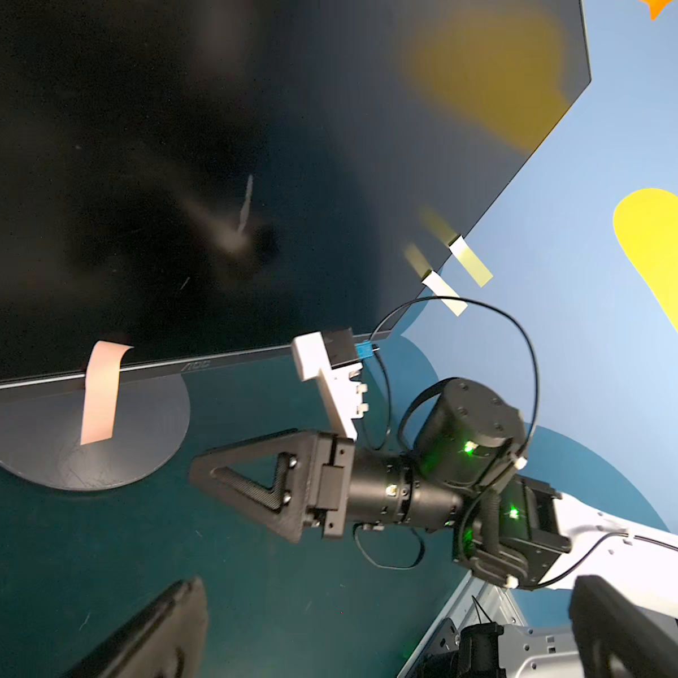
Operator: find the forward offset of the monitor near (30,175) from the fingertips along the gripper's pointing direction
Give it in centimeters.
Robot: 9.6 centimeters
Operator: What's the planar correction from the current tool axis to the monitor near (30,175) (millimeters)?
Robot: 135 millimeters left; 85 millimeters up
